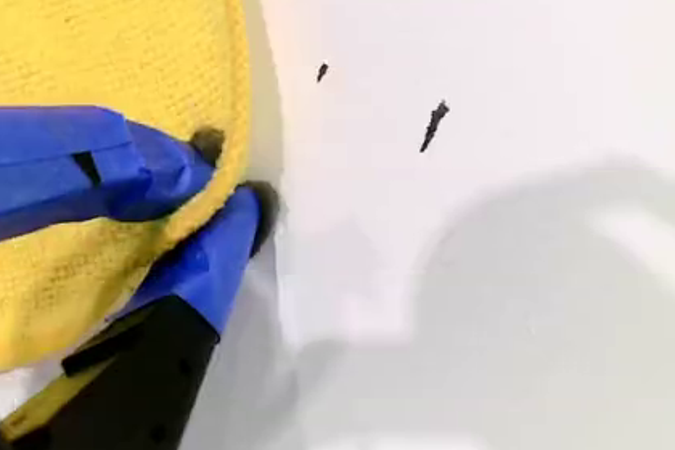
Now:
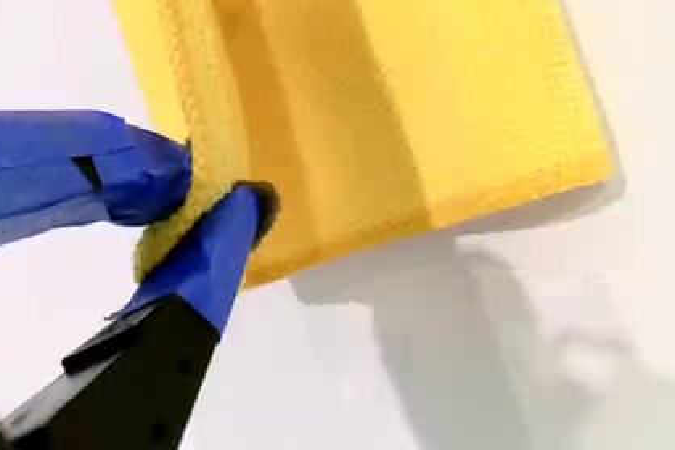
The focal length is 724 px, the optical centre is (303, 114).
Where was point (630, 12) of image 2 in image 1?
out of view
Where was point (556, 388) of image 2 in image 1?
out of view
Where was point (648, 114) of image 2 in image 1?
out of view
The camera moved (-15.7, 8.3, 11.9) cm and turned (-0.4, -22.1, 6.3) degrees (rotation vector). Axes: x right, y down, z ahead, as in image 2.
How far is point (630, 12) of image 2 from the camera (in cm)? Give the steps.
Match in image 1: out of view, so can't triangulate
Depth ≈ 15.5 cm
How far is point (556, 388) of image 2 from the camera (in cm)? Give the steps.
Match in image 1: out of view, so can't triangulate
Depth ≈ 17.1 cm
